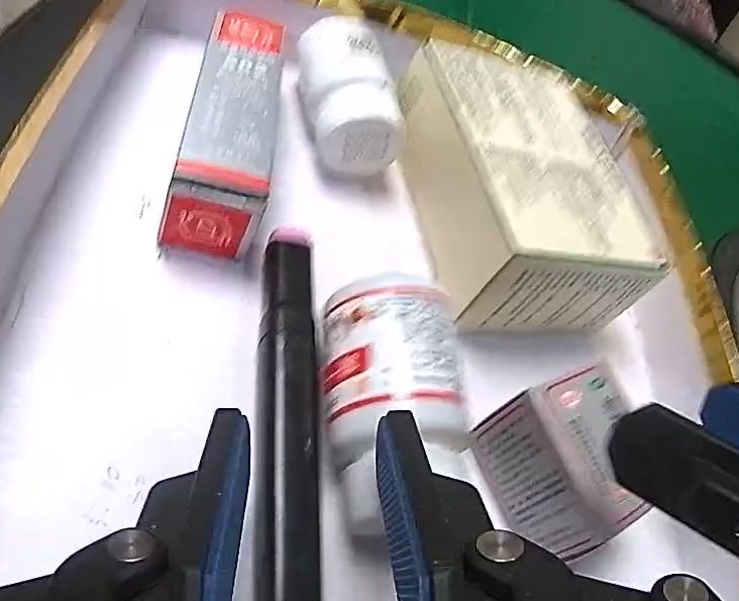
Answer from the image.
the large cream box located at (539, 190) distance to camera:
18.6 cm
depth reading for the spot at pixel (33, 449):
12.6 cm
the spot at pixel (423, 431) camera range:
13.6 cm
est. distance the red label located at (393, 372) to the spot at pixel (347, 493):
3.0 cm
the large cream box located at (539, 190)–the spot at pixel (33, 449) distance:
15.9 cm
